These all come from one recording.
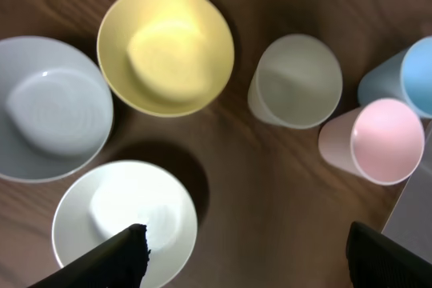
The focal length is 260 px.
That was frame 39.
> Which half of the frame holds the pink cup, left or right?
right
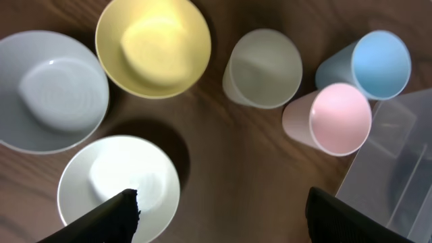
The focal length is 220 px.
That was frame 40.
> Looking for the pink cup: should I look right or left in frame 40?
right
